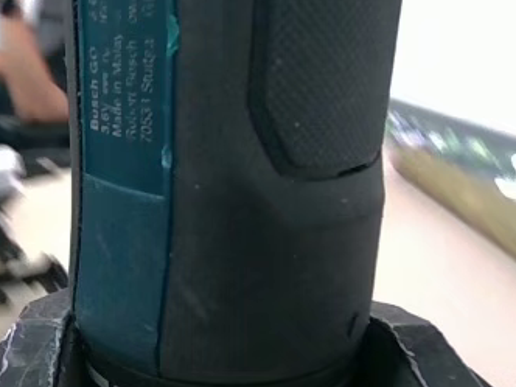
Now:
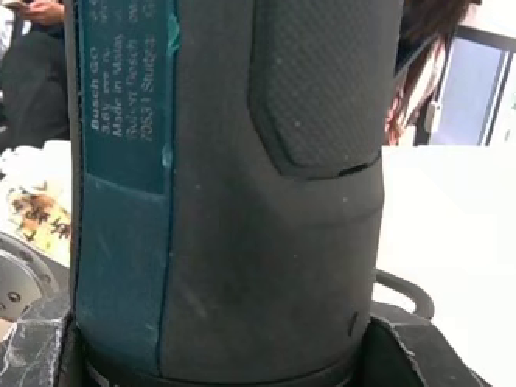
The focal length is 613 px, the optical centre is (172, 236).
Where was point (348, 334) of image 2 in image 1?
on the gripper
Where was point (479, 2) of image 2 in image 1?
hidden
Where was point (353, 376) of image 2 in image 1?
on the gripper
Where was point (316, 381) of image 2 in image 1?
on the gripper
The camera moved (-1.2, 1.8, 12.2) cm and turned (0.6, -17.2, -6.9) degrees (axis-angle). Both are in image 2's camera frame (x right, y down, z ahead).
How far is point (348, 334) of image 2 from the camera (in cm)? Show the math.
Match in image 1: it moves with the camera, so can't triangulate
Depth by eye ≈ 7.3 cm
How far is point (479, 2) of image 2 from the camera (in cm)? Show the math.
Match in image 1: hidden, so can't triangulate
Depth by eye ≈ 115.7 cm
